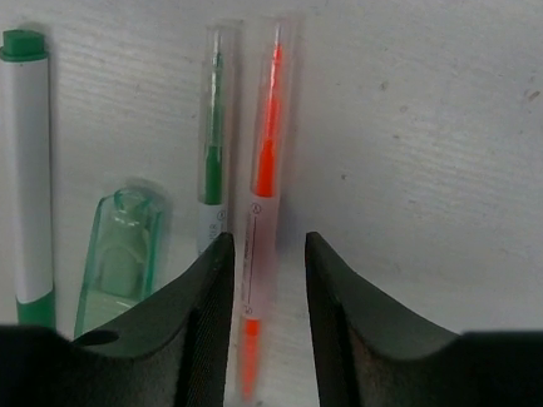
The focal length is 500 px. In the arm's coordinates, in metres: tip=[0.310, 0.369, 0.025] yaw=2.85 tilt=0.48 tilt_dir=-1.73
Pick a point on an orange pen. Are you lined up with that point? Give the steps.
Orange pen: at (260, 266)
Spot straight below the gripper: (272, 221)
Gap right in the image ≈ -0.004 m
Gap up in the image ≈ -0.017 m
Image right, in the arm's axes = (cos(yaw), sin(yaw)) = (cos(2.85), sin(2.85)) = (-0.958, 0.287)
Image up, in the arm's axes = (-sin(yaw), cos(yaw)) = (-0.287, -0.958)
Move = gap right × image right + gap up × image up = -0.004 × (-0.958, 0.287) + (-0.017) × (-0.287, -0.958) = (0.009, 0.015) m
Goal = tip + move = (0.310, 0.369) + (0.009, 0.015) = (0.319, 0.384) m
Distance to move = √(0.009² + 0.015²) = 0.017 m
Lined up (within 0.02 m)? 0.017 < 0.02, so yes
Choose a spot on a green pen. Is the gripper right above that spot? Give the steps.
Green pen: at (223, 34)
Spot straight below the gripper: (272, 221)
Gap right in the image ≈ -0.013 m
Gap up in the image ≈ 0.058 m
Image right, in the arm's axes = (cos(yaw), sin(yaw)) = (cos(2.85), sin(2.85)) = (-0.958, 0.287)
Image up, in the arm's axes = (-sin(yaw), cos(yaw)) = (-0.287, -0.958)
Move = gap right × image right + gap up × image up = -0.013 × (-0.958, 0.287) + 0.058 × (-0.287, -0.958) = (-0.004, -0.059) m
Goal = tip + move = (0.310, 0.369) + (-0.004, -0.059) = (0.306, 0.310) m
Distance to move = √((-0.004)² + (-0.059)²) = 0.059 m
Lined up (within 0.02 m)? 0.059 ≥ 0.02, so no
